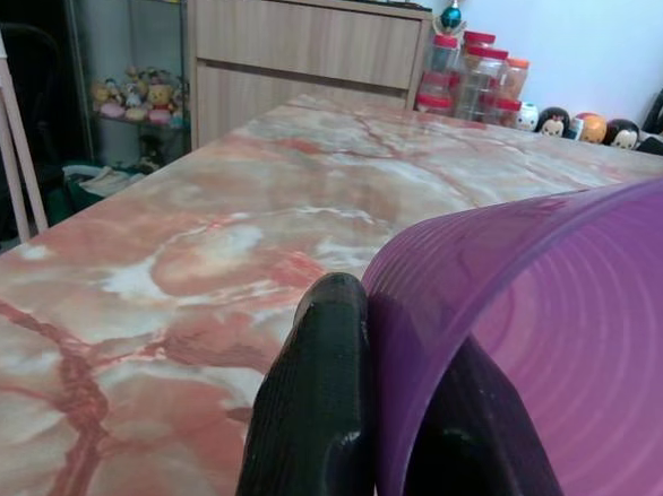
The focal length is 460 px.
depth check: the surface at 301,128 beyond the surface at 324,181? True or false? true
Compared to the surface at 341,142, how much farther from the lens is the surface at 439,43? 0.692 meters
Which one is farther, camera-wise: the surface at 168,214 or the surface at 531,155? the surface at 531,155
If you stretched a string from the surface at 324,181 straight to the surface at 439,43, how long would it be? 1.017 meters
